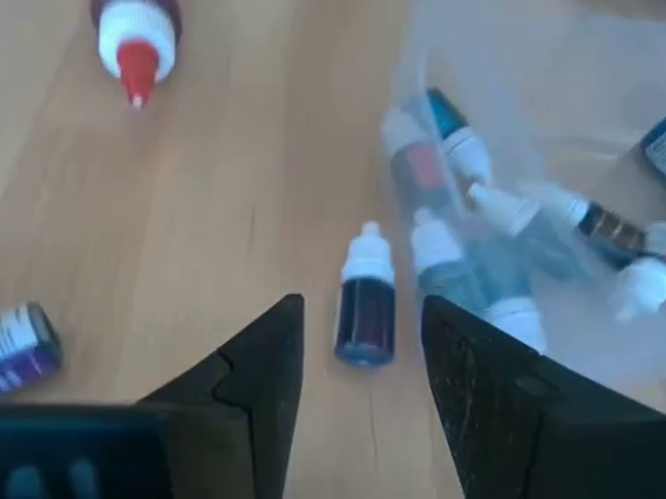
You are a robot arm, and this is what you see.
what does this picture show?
a black two-fingered gripper is over a small dark bottle with a white top on a wooden surface, with more small bottles in a clear container to the right.
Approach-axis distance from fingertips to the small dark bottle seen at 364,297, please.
3.0cm
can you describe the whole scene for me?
a black gripper reaches in from the bottom of the view over a light wooden surface, with a small dark bottle with a white top standing out between its fingers. a see-through container on the right holds a bunch of other small bottles. there's also a bottle with a red tip at the top left and a small purple-labelled container at the left edge.
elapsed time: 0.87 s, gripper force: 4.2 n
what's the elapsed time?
0.87 s
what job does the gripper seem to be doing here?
picking up or placing a small bottle
